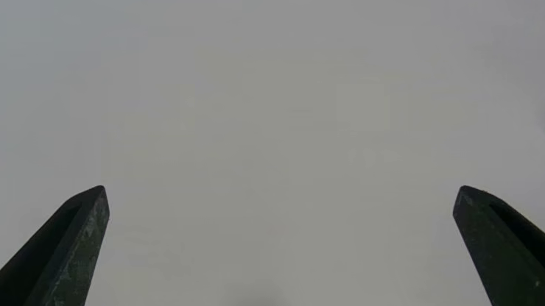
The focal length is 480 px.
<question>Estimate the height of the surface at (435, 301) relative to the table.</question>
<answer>Relative to the table, the height of the surface at (435, 301) is 0 millimetres.</answer>
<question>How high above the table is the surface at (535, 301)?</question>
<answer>Measured up from the table, the surface at (535, 301) is at 102 millimetres.</answer>
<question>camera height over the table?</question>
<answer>The lens's height over the table is 174 millimetres.</answer>
